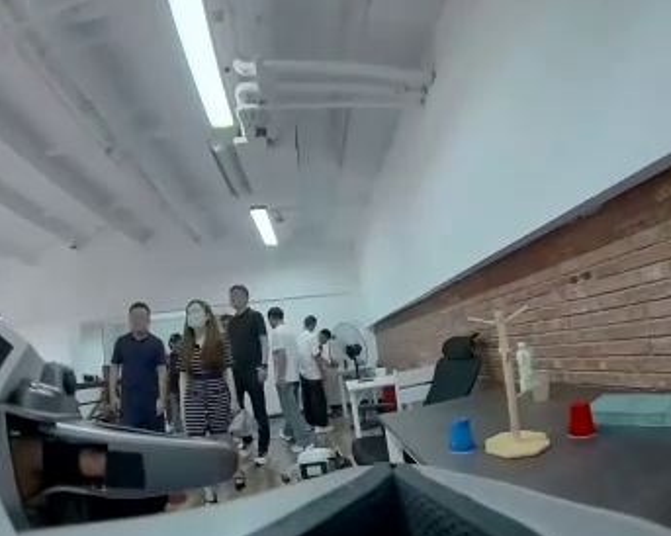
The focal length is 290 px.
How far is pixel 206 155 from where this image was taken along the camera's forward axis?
3499mm

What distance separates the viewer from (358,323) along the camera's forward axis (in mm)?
5369

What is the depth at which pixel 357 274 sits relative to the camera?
561.5 cm

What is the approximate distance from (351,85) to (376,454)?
236.0 cm

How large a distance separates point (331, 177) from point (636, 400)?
3754mm

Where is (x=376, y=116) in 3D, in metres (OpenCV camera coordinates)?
(0.352, -1.468, 2.737)

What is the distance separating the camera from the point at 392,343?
4120 mm

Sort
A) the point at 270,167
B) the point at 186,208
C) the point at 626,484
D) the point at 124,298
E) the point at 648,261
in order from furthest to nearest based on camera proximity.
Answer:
the point at 124,298
the point at 186,208
the point at 270,167
the point at 648,261
the point at 626,484

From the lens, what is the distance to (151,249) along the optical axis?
572.9 centimetres

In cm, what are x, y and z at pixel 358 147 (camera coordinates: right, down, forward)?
(23.0, -133.4, 322.2)

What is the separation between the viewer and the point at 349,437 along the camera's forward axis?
3.113 meters

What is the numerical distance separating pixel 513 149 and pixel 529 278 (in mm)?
619

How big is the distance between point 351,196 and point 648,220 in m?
3.784

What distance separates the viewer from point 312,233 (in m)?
5.531

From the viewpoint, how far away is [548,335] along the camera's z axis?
109.9cm

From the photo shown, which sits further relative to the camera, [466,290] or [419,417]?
[466,290]

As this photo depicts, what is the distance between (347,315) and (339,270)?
34.24 inches

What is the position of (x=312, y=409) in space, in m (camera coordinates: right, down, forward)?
(-0.365, 1.879, 3.685)

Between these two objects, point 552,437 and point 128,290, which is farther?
point 128,290

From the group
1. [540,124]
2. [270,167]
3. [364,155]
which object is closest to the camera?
[540,124]

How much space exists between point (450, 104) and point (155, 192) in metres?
3.955

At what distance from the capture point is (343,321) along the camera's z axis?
5384mm
